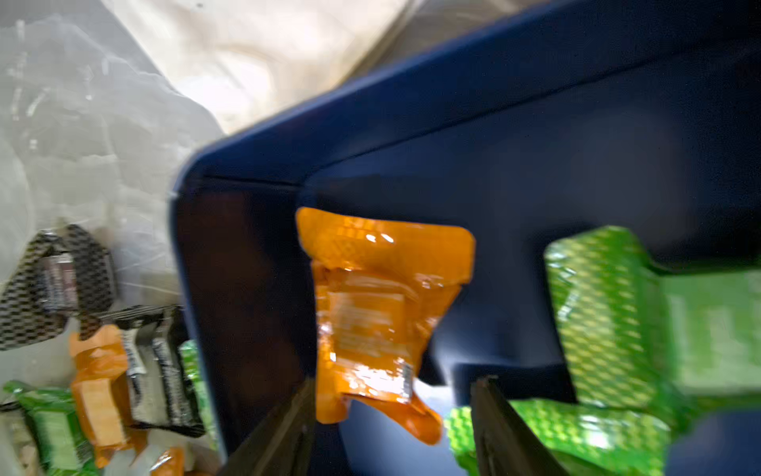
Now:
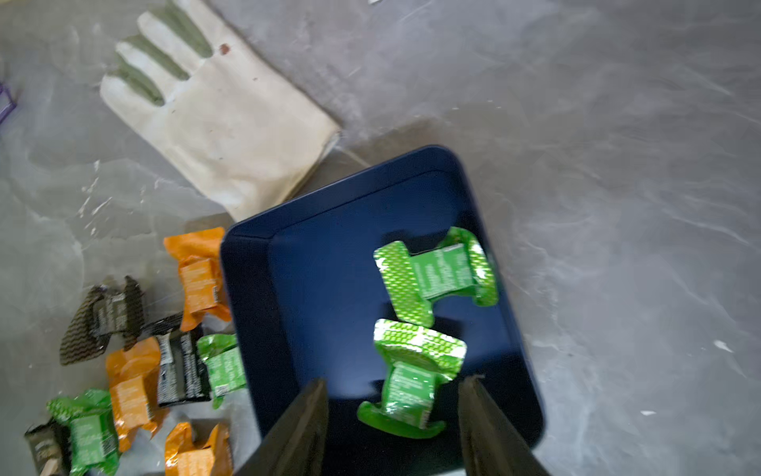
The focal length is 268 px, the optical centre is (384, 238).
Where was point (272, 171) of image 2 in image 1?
[304, 36]
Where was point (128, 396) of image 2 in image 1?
[95, 402]
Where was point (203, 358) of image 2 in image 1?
[190, 375]
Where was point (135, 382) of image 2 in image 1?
[101, 387]
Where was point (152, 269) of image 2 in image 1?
[116, 215]
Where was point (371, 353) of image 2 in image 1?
hidden
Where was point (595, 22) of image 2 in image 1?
out of view
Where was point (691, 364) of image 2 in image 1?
out of view
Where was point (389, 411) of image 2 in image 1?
out of view
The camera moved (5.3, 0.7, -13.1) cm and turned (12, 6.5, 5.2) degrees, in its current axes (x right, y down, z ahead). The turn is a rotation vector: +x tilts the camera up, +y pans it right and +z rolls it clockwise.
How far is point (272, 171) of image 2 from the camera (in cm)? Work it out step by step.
Same point in image 1: (304, 36)
Lens distortion: small, but non-square pixels can throw off triangulation
Estimated depth ~ 25.6 cm
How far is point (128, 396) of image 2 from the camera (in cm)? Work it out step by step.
Same point in image 1: (95, 402)
Lens distortion: small, but non-square pixels can throw off triangulation
Estimated depth ~ 25.7 cm
